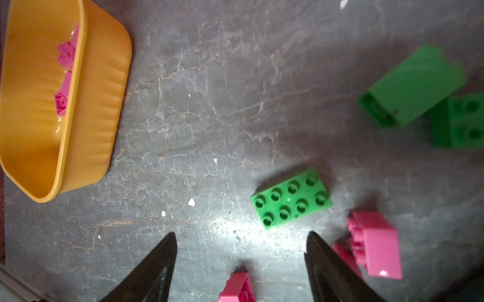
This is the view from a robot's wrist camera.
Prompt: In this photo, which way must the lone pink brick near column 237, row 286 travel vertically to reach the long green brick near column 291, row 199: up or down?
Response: Up

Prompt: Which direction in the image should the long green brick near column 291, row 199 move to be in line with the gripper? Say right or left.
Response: Left

